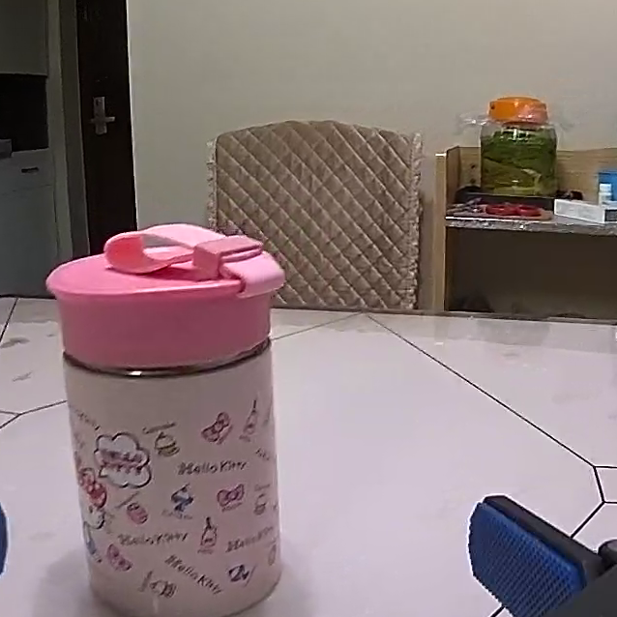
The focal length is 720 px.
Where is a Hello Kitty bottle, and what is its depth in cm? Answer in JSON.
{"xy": [165, 320], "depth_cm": 24.7}
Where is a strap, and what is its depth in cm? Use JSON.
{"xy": [187, 250], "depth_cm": 26.2}
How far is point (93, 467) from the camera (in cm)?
27.3
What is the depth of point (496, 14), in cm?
128.0
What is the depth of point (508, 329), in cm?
67.2
